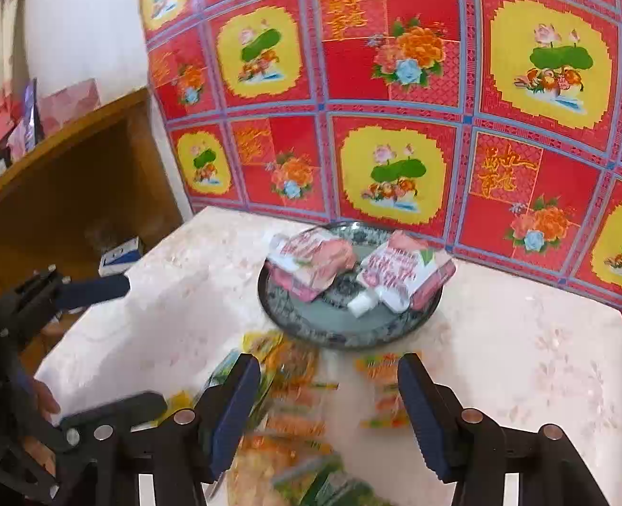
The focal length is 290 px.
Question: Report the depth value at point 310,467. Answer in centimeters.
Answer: 13.2 centimeters

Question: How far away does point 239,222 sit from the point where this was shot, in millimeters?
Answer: 408 millimeters

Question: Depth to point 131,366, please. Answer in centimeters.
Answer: 23.3 centimeters

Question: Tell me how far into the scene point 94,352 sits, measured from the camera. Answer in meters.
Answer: 0.250 meters

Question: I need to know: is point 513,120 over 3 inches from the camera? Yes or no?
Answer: Yes

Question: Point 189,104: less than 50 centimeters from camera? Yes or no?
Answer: Yes

